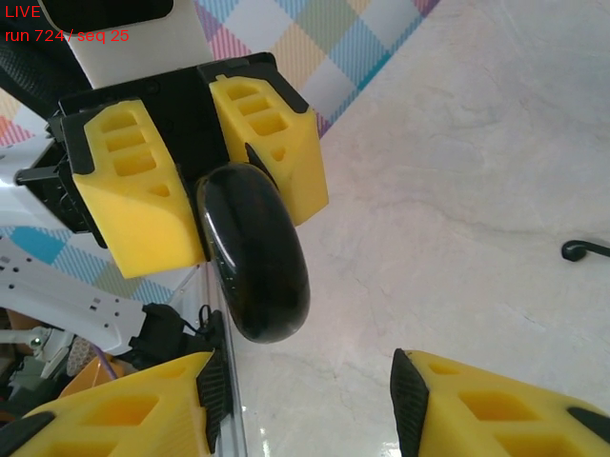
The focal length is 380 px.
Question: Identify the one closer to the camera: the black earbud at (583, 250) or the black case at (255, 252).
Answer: the black case

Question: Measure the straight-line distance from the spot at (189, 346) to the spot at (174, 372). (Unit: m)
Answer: around 0.502 meters

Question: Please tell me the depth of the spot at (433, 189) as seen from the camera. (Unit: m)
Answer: around 0.429 meters

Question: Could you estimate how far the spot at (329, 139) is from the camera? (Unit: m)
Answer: around 0.686 meters

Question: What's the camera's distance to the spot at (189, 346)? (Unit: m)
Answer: around 0.542 meters

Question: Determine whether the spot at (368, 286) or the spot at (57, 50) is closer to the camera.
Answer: the spot at (57, 50)

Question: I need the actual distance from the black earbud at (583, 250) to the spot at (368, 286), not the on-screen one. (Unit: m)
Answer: around 0.208 meters

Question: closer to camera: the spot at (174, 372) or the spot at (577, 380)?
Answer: the spot at (174, 372)

